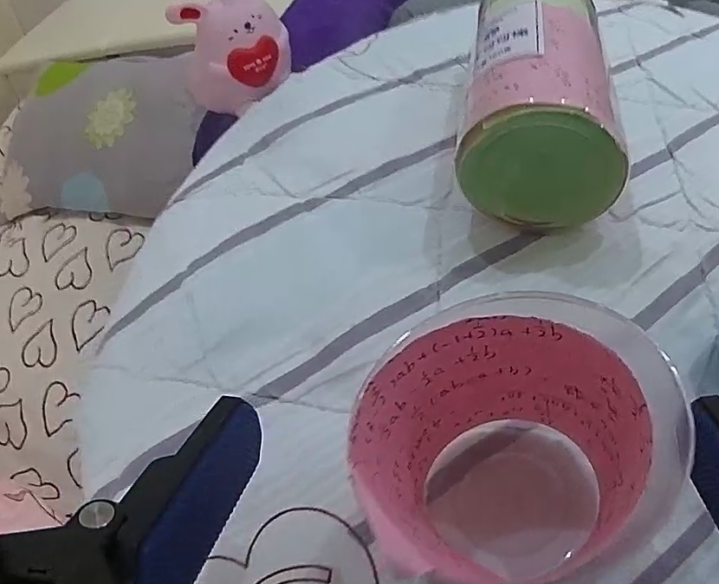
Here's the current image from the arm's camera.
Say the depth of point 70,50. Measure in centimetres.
103.4
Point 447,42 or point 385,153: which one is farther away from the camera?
point 447,42
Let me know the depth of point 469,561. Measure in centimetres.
14.3
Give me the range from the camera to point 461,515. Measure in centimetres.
15.3
